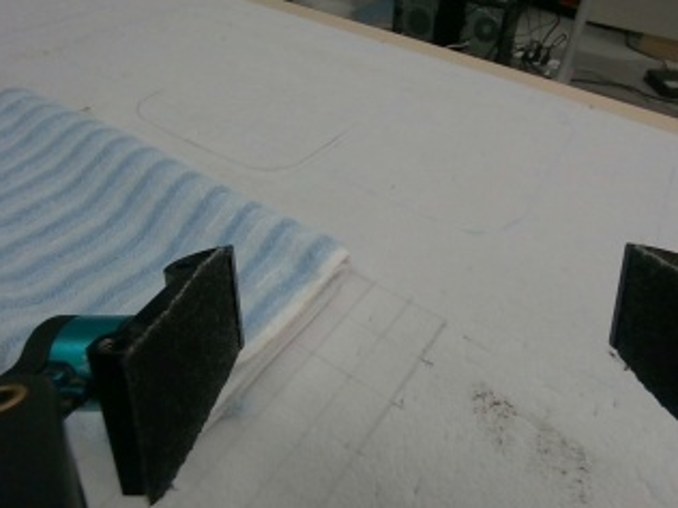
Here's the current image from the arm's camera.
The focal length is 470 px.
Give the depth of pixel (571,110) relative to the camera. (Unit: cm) 35.2 centimetres.
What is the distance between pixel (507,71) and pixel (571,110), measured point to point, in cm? 8.8 centimetres.
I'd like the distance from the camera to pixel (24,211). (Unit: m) 0.262 metres.
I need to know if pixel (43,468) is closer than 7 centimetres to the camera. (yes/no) Yes.
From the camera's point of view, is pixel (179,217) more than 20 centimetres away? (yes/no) Yes.
